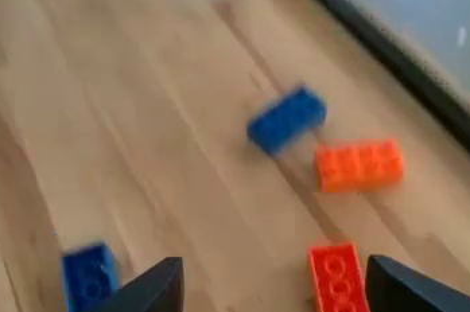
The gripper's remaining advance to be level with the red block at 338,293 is 156 mm.
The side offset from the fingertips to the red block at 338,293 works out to 56 mm right.
